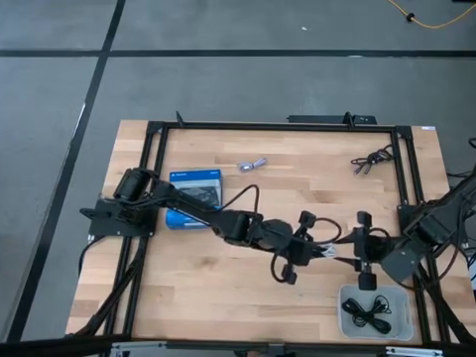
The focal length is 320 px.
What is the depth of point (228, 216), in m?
0.720
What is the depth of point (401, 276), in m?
0.621
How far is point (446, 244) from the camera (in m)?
0.644
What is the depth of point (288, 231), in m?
0.682
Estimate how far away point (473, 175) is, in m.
0.776
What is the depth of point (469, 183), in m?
0.665
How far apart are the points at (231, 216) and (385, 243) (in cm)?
35.3
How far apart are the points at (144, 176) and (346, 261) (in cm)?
51.7
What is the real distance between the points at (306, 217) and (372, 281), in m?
0.208
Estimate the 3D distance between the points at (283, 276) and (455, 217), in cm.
41.4
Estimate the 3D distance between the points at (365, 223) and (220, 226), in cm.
34.1
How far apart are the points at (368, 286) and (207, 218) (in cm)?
39.0
